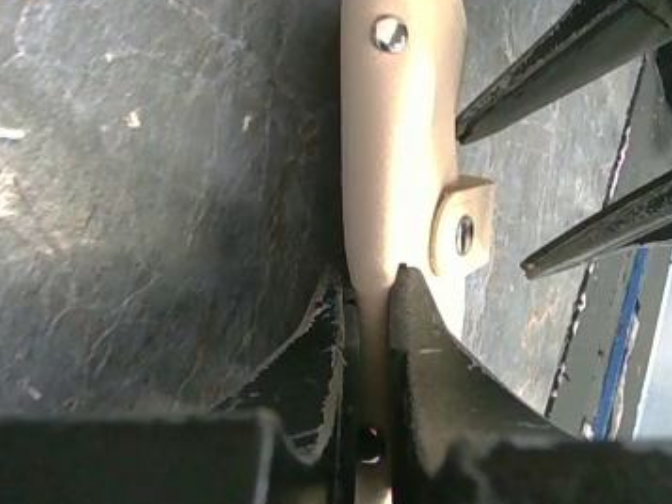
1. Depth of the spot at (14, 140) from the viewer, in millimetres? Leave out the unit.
107
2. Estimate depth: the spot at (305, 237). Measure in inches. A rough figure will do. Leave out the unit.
6
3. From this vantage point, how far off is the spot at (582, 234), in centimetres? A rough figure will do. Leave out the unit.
17
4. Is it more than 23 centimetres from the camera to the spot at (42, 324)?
No.
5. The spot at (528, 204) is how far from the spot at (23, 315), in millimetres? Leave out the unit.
185
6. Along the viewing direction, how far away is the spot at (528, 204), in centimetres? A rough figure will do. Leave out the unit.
26
